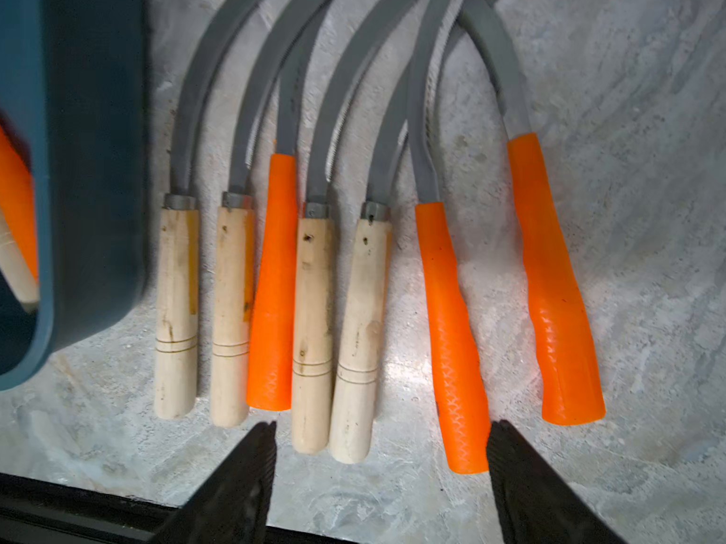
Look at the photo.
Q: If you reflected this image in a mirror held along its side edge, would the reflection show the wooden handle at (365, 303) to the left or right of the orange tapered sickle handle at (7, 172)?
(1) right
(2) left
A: (2) left
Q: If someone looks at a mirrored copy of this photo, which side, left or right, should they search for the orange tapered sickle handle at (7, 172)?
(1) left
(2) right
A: (2) right
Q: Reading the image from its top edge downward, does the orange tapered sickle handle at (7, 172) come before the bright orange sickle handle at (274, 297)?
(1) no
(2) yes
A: (2) yes
